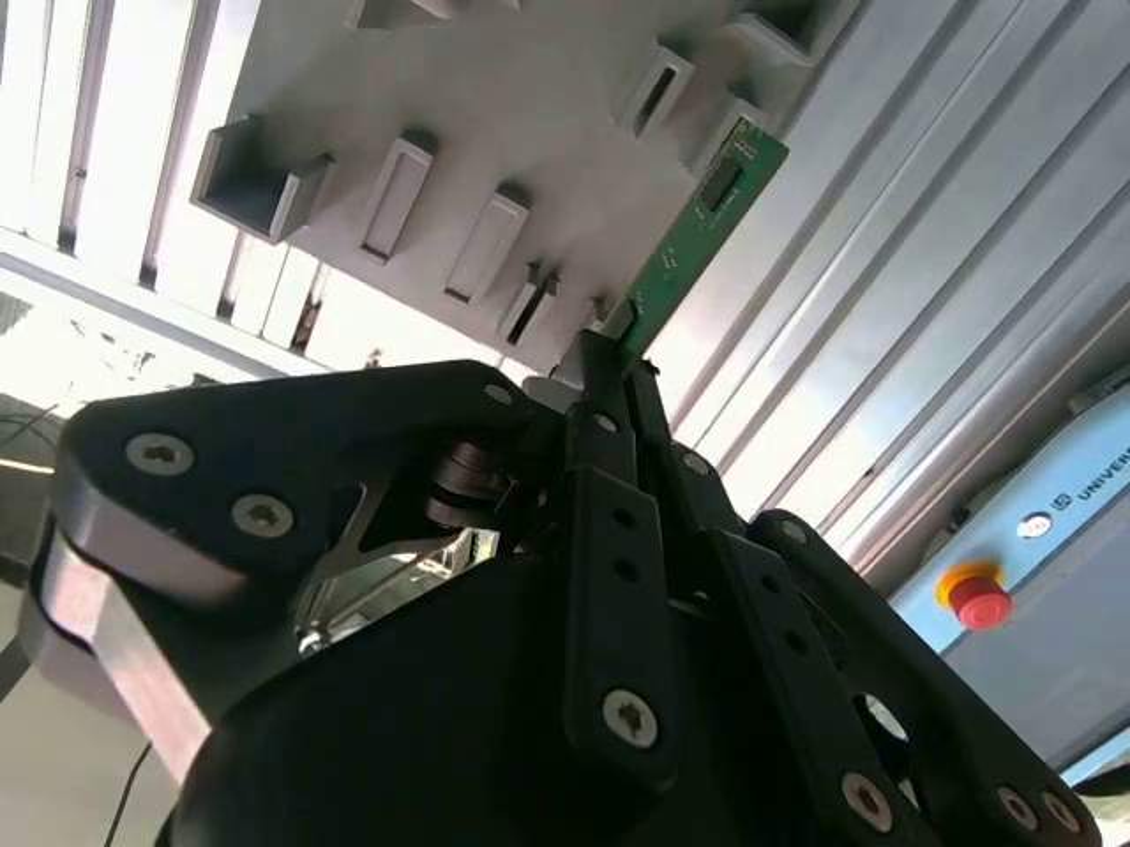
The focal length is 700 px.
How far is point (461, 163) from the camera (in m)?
0.311
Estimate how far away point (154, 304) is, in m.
0.356
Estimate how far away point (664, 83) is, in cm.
27.8
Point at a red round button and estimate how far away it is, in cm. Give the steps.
Pixel: (975, 599)
Endpoints: (958, 582), (1000, 625)
Apparent span = √((1000 − 958)² + (625 − 582)²) = 60 px
Physical span ≈ 3.1 cm
Depth = focal length × physical span ÷ apparent span = 700 × 3.1 ÷ 60 = 36.2 cm
